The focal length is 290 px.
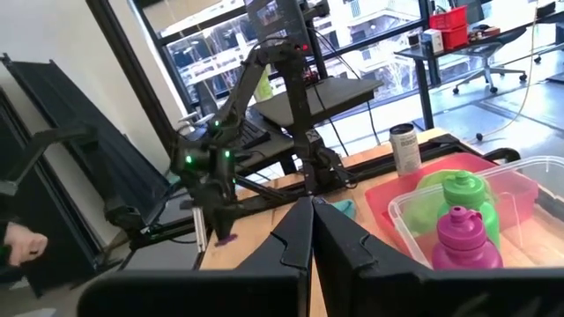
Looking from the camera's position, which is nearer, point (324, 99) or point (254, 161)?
point (254, 161)

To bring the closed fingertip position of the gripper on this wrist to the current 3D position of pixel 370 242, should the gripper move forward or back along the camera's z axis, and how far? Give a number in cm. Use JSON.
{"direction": "back", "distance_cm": 4.0}

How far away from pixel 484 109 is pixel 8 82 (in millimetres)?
4166

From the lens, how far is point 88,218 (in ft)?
8.525

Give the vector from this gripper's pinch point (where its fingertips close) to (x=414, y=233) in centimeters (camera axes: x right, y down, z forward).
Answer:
(19.2, 10.0, 34.4)

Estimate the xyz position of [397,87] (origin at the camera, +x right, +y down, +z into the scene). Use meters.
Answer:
(1.403, -0.918, 3.649)

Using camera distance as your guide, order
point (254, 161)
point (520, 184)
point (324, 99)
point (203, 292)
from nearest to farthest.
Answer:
1. point (203, 292)
2. point (520, 184)
3. point (254, 161)
4. point (324, 99)

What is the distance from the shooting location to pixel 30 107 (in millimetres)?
2276

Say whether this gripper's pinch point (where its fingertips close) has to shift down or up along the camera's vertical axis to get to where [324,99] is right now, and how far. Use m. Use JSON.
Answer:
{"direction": "up", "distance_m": 0.270}

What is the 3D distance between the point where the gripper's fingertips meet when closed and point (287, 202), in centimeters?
73.5

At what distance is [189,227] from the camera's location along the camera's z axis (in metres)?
0.880

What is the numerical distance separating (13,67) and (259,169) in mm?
2333

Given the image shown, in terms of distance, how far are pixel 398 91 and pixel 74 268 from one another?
394.5cm

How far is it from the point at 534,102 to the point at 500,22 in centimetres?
85.7

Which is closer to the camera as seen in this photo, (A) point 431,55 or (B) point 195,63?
(A) point 431,55

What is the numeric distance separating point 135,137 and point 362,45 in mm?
2964

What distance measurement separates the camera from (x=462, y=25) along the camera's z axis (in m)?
2.119

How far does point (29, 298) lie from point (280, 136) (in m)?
2.924

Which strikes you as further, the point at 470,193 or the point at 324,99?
the point at 324,99

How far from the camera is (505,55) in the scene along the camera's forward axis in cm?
333.0

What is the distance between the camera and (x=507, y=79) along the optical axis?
325.6 cm

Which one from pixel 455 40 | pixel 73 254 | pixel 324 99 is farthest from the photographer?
pixel 73 254

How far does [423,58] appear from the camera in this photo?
2322 millimetres

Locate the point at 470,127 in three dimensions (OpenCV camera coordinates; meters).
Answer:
(1.667, -0.293, 2.589)

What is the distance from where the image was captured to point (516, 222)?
49.6 centimetres

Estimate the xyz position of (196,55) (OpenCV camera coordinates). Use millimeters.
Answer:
(-1133, -1284, 3534)

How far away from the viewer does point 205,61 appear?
3.555m
